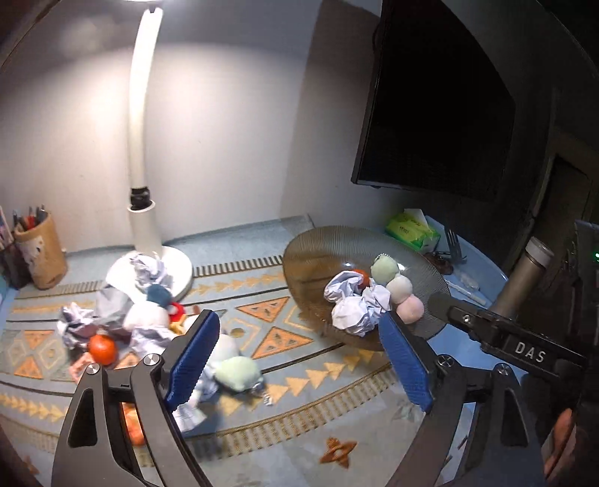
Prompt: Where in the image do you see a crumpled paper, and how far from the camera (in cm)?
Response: (x=352, y=304), 29 centimeters

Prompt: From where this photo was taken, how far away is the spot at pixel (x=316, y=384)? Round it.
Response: 24 centimeters

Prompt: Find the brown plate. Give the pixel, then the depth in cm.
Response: (x=310, y=255), 41 centimeters

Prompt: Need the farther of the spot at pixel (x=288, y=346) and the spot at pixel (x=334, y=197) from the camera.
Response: the spot at pixel (x=334, y=197)

